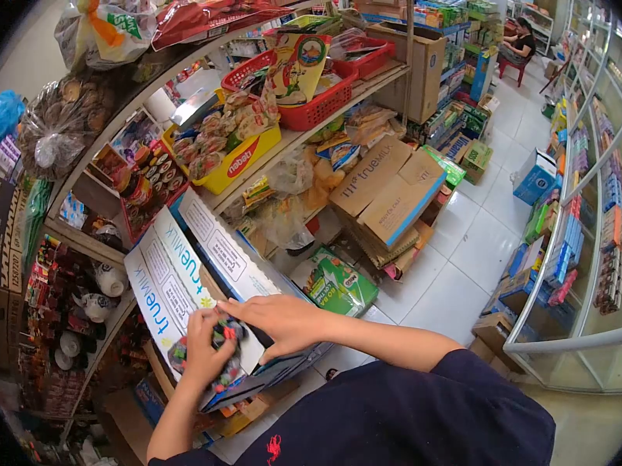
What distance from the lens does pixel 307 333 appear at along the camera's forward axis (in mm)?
284

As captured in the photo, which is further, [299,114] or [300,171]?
[300,171]

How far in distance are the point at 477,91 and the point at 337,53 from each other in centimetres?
110.4

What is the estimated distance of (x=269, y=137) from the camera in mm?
621

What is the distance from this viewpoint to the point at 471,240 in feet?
4.07

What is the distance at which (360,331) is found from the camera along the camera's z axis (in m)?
0.29

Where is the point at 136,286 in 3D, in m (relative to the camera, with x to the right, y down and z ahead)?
(-0.384, 0.116, 0.410)

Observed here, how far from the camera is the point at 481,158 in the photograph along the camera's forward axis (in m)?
1.21

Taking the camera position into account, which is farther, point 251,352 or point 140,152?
point 140,152

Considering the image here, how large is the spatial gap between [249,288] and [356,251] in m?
1.00

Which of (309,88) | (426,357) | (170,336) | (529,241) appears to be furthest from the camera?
(529,241)

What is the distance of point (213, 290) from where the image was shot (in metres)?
0.36

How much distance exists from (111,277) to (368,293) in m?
1.04

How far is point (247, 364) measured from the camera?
0.30m

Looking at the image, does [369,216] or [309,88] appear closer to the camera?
[309,88]

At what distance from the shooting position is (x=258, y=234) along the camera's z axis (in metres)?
0.96

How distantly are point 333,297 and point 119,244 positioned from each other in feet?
3.05

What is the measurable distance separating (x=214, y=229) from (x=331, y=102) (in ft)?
1.55

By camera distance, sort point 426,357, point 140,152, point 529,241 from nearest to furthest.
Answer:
point 426,357, point 140,152, point 529,241

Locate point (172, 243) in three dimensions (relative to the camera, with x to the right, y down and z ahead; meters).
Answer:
(-0.280, 0.020, 0.425)

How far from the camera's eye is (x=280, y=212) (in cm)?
95.2

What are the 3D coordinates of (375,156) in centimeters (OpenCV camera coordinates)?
(26.6, -31.7, 92.7)

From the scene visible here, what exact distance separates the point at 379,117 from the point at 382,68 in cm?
24.4
